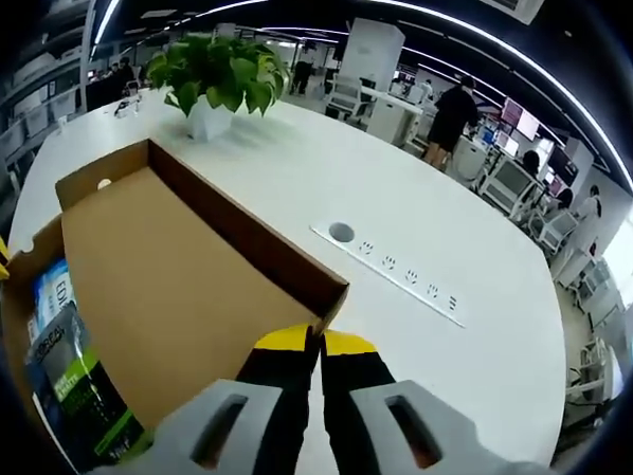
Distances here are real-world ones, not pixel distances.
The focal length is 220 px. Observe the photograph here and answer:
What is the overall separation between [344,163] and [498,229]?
1.695ft

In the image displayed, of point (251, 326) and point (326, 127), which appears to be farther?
point (326, 127)

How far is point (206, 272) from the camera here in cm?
16.2

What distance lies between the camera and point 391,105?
2.339 metres

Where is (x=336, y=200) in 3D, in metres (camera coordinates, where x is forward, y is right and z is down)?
(0.407, 0.036, -0.068)

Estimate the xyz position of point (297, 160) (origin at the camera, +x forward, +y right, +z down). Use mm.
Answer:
(493, -43, -178)

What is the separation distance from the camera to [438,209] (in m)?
0.483

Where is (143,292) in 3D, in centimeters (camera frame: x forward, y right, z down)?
(14.2, -14.5, 4.8)

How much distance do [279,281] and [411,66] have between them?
21.342 feet

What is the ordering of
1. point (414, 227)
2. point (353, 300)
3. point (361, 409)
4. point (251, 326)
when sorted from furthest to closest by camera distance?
point (414, 227) → point (353, 300) → point (251, 326) → point (361, 409)

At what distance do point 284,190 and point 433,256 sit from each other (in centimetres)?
29.2

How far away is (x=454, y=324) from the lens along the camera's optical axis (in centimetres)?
26.2

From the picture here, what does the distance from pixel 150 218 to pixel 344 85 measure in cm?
324.7

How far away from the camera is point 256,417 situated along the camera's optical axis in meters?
0.046

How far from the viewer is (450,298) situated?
0.295 m

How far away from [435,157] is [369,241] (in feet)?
7.802

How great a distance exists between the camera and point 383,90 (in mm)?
4200

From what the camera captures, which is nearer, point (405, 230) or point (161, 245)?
point (161, 245)

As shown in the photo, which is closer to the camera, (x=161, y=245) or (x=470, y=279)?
(x=161, y=245)

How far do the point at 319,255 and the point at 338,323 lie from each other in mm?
100

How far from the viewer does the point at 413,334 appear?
0.797ft

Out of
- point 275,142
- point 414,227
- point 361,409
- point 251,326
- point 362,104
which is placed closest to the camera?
point 361,409

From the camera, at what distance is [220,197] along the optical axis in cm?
16.8
